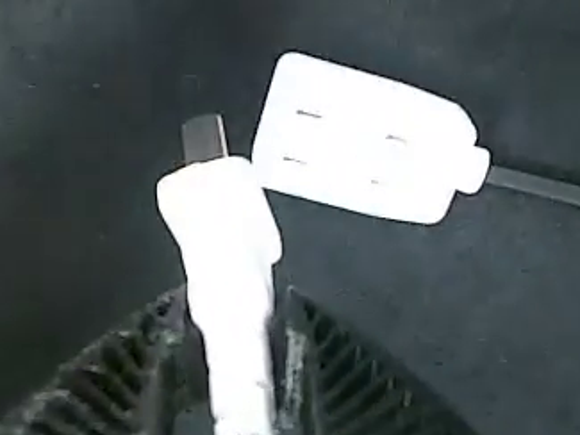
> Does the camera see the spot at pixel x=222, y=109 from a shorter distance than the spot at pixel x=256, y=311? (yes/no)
no
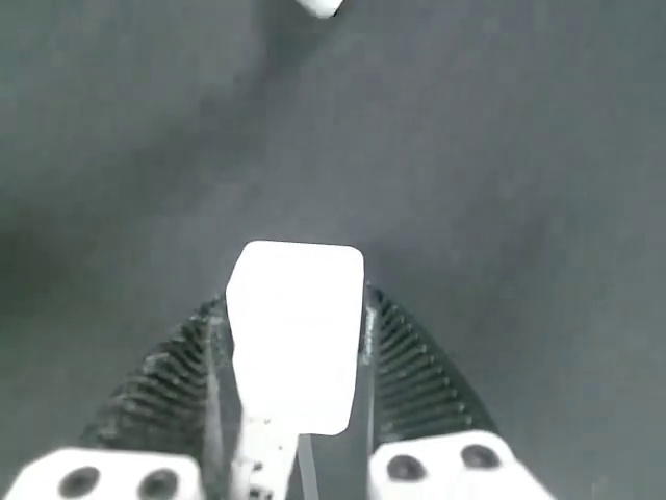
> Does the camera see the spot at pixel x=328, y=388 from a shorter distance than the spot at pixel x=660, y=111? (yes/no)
yes
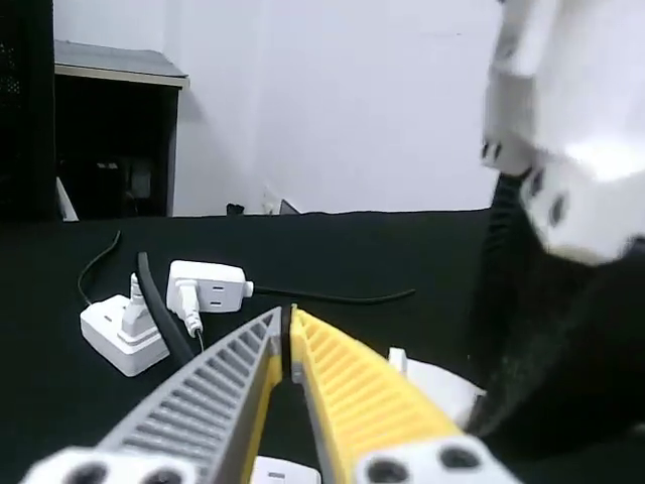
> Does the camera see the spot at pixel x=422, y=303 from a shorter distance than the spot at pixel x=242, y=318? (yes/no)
no
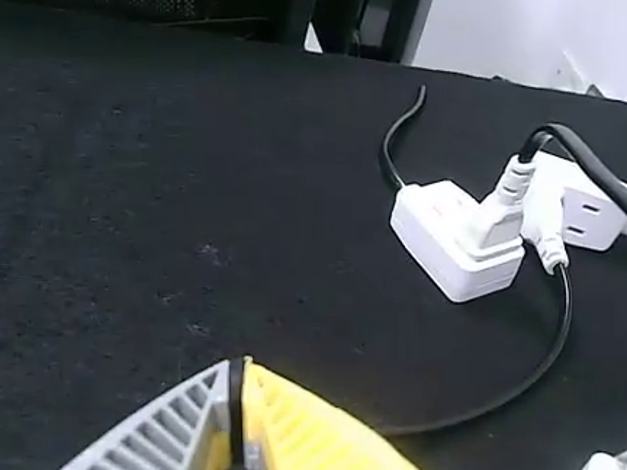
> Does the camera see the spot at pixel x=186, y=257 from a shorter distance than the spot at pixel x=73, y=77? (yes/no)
yes
